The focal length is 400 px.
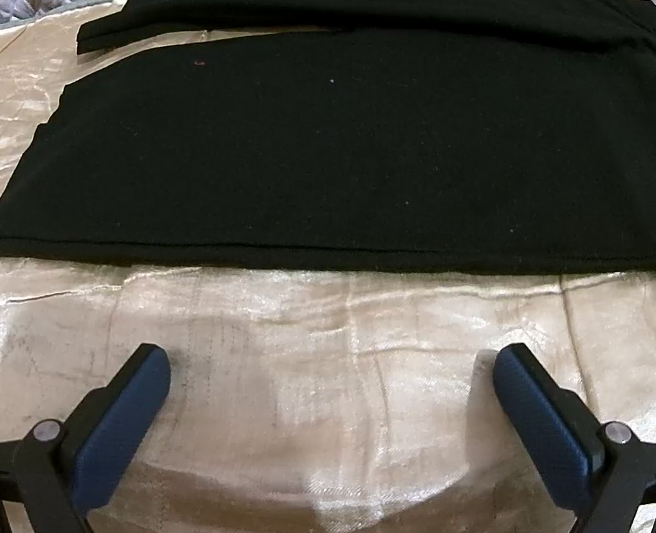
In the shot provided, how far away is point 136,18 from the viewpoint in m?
0.219

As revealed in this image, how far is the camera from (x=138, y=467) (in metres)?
0.094

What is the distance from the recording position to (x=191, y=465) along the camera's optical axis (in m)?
0.095

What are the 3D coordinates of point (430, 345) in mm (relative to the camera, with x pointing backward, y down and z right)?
(-114, 24, 30)

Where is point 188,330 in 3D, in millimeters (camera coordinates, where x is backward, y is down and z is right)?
(-118, 21, -44)

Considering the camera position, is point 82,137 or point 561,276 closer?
point 561,276

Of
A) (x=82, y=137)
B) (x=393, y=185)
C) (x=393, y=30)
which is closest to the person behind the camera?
(x=393, y=185)

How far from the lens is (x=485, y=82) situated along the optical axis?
0.597 ft

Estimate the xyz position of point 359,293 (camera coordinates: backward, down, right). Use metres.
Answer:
(-0.124, 0.008, 0.010)

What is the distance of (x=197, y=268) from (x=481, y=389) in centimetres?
9.8

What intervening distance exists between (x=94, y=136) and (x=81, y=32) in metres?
0.139

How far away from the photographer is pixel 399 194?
5.54 inches

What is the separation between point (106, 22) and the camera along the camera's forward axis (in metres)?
0.219

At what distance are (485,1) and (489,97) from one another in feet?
0.412

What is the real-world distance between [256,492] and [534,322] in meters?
0.099

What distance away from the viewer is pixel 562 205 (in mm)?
137

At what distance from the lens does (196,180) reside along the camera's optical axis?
0.147 m

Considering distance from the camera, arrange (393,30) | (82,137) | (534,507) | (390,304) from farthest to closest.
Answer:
1. (393,30)
2. (82,137)
3. (390,304)
4. (534,507)

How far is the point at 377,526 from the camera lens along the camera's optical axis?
86 millimetres

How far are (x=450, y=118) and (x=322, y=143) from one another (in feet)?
0.202

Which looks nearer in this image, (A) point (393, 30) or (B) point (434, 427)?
(B) point (434, 427)

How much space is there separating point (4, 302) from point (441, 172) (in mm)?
184

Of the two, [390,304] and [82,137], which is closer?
[390,304]
